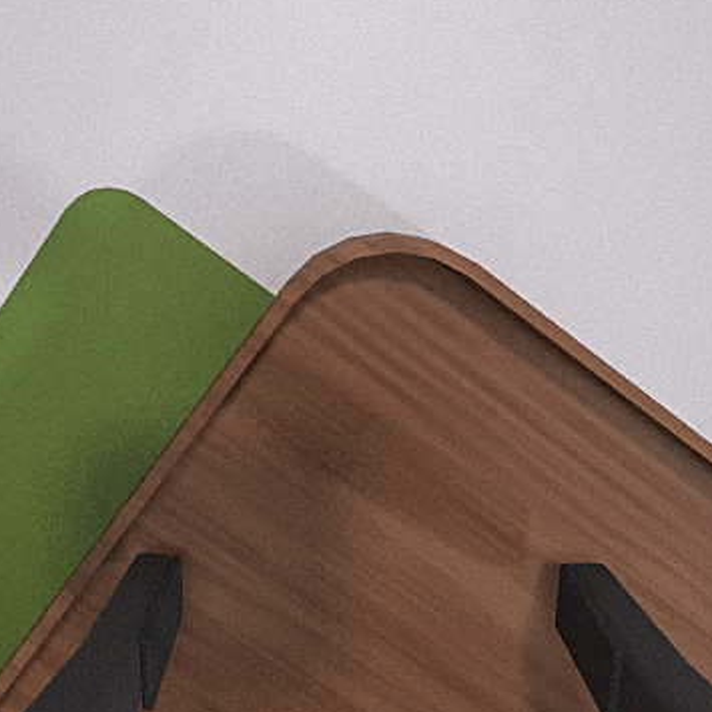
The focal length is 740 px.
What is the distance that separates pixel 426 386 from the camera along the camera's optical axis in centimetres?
13.9

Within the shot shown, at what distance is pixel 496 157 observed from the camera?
0.134 meters

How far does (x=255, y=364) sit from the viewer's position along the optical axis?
136 millimetres

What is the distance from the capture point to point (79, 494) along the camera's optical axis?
143 millimetres

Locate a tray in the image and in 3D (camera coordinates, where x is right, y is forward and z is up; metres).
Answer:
(424, 624), at (0.013, 0.150, -0.054)

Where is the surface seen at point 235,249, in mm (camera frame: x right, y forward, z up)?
(-22, 135, 20)

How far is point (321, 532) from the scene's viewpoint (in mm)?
144

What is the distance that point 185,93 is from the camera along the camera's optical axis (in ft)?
0.421

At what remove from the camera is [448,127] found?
0.132 metres

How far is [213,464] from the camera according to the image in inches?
5.51

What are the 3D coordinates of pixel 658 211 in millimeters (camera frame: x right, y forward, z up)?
(54, 138, 26)
